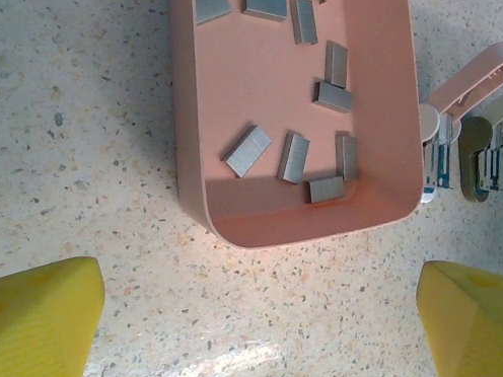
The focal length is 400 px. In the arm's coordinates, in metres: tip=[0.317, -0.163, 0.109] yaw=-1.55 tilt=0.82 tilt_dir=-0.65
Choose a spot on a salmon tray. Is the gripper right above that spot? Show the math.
Salmon tray: pixel (177, 46)
Where the gripper would land: (138, 237)
Error right in the image ≈ 0.008 m
Error up in the image ≈ 0.084 m
Image right, in the arm's axes = (cos(yaw), sin(yaw)) = (cos(-1.55), sin(-1.55)) = (0.021, -1.000)
Image up, in the arm's axes = (-sin(yaw), cos(yaw)) = (1.000, 0.021)
Move = error right × image right + error up × image up = 0.008 × (0.021, -1.000) + 0.084 × (1.000, 0.021) = (0.084, -0.006) m
Target = tip + move = (0.317, -0.163) + (0.084, -0.006) = (0.401, -0.169) m
Distance to move = √(0.084² + (-0.006)²) = 0.084 m
Lined up (within 0.02 m)? 0.084 ≥ 0.02, so no
